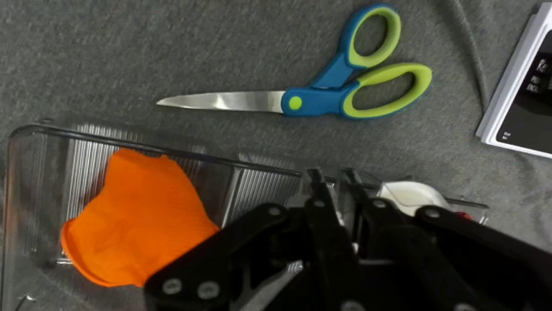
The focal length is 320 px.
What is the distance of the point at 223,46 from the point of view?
20.8cm

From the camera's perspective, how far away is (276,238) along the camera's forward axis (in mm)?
115

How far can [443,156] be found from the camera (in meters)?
0.303

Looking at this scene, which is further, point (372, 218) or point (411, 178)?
point (411, 178)

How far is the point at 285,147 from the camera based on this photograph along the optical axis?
0.249 meters

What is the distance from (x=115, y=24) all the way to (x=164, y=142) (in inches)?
3.05

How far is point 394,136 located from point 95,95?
9.10 inches

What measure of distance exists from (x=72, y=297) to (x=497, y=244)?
0.918 feet

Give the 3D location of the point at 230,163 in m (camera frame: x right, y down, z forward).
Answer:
(-0.034, 0.004, 0.234)

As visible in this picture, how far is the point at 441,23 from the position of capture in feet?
0.808

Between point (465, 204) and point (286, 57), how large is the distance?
0.250m

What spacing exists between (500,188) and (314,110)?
0.836 ft

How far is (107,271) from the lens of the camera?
0.188m

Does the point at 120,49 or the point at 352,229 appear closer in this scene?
the point at 352,229

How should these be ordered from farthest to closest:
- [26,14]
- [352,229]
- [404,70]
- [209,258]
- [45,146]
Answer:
[404,70] > [45,146] > [26,14] > [352,229] > [209,258]

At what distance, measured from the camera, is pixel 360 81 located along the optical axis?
0.774ft

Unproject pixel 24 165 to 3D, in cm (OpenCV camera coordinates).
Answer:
(-15.9, 0.5, 20.0)

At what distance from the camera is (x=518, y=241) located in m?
0.105

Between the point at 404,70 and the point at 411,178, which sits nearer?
the point at 404,70

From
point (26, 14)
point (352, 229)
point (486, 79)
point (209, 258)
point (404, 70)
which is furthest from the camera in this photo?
point (486, 79)

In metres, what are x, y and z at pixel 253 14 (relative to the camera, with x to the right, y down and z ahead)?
(-0.014, -0.093, 0.206)

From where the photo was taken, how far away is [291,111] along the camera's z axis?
9.01 inches

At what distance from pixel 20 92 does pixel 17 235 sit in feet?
0.324
